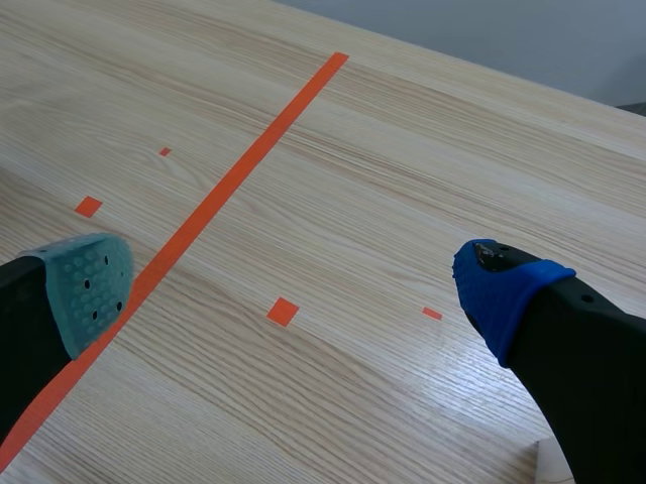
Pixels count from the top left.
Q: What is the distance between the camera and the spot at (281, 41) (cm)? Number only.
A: 50.2
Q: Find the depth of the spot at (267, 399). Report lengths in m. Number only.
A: 0.283
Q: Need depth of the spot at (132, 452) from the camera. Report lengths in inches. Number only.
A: 10.4
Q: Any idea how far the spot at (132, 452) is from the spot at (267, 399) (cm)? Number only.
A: 9.6
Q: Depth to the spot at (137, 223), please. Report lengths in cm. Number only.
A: 35.8
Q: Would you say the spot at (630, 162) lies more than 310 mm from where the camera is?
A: Yep
